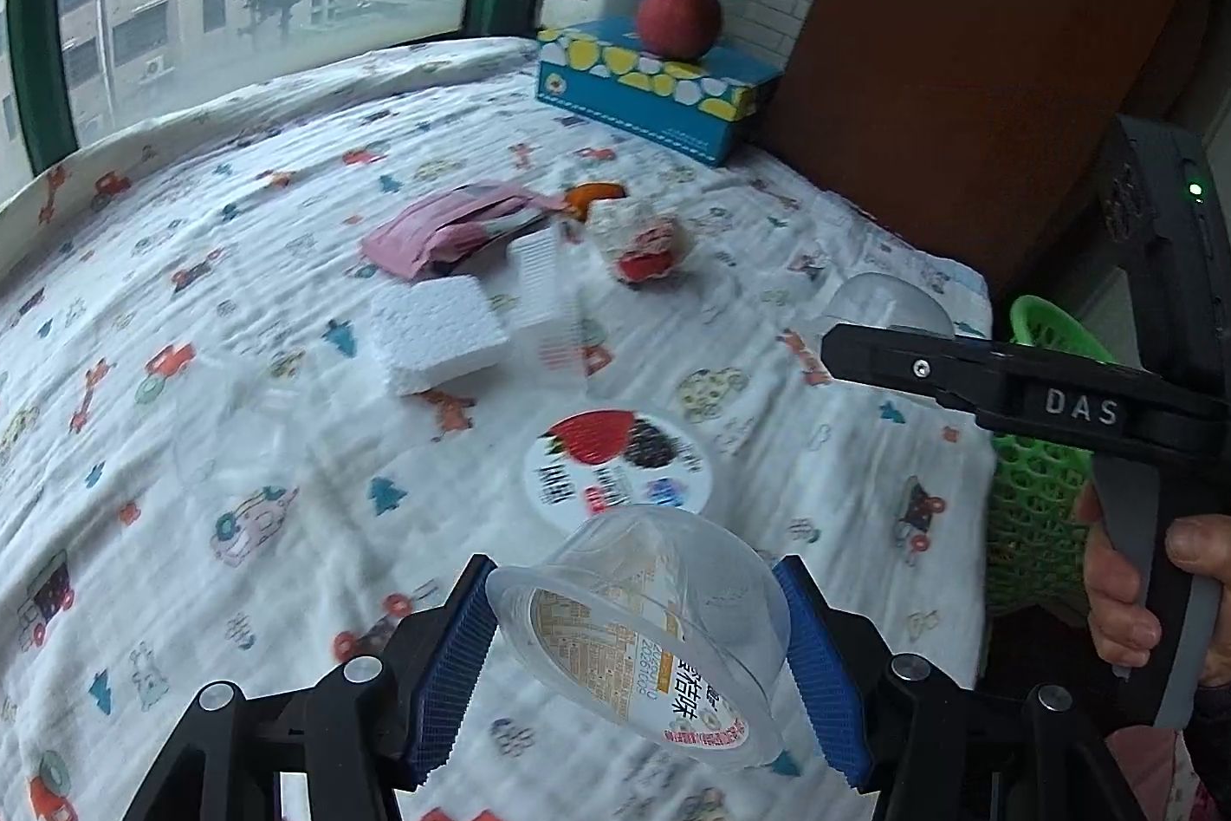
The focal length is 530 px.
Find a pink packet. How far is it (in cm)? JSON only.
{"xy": [448, 236], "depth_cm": 27.6}
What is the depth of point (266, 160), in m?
0.345
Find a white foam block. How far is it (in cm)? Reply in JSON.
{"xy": [435, 340], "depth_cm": 23.4}
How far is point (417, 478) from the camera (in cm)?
22.0
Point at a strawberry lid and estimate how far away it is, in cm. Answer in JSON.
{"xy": [617, 461], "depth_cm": 21.3}
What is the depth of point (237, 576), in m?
0.170
